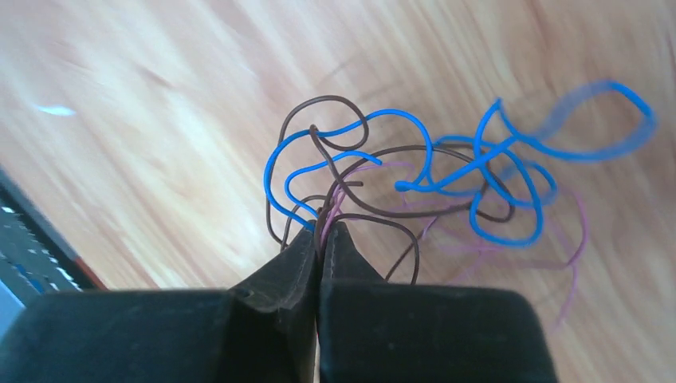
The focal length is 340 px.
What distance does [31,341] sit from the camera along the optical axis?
3.1 cm

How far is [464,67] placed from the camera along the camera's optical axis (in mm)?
130

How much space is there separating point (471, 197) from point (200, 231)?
0.170 meters

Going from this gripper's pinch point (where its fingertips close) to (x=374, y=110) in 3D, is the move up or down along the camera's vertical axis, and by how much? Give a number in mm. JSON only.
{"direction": "up", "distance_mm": 53}

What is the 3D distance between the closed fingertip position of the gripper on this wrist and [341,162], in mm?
36

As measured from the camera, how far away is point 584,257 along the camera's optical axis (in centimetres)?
14.3

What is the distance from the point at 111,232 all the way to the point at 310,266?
0.242 metres

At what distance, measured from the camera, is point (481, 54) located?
0.127m

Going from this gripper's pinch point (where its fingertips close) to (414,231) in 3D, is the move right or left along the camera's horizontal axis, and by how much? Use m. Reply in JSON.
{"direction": "right", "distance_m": 0.045}

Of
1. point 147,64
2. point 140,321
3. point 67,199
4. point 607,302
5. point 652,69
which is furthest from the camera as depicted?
point 67,199

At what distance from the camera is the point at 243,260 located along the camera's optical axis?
0.731ft

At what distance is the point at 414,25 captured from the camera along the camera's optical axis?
0.131 m

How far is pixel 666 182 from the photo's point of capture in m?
0.122

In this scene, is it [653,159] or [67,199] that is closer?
[653,159]

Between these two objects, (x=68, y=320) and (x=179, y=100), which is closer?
(x=68, y=320)

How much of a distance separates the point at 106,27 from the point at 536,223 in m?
0.238

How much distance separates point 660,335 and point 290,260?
0.164m

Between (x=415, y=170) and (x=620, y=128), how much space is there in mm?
75

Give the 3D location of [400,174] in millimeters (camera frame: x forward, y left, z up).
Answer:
(157, -30, 7)

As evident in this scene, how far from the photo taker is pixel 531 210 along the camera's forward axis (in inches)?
5.63

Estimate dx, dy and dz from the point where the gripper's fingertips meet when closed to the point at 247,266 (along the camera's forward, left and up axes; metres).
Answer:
(0.074, 0.051, -0.032)

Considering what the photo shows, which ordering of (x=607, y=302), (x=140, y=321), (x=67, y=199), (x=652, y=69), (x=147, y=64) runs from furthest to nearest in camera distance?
(x=67, y=199)
(x=147, y=64)
(x=607, y=302)
(x=652, y=69)
(x=140, y=321)

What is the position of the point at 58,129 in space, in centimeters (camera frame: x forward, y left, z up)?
(23.7, 19.3, 4.2)

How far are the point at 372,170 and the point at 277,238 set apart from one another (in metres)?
0.076

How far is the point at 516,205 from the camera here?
5.68 inches

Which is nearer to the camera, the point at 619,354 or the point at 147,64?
the point at 619,354

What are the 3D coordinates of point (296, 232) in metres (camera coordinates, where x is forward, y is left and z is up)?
(0.196, 0.022, -0.025)
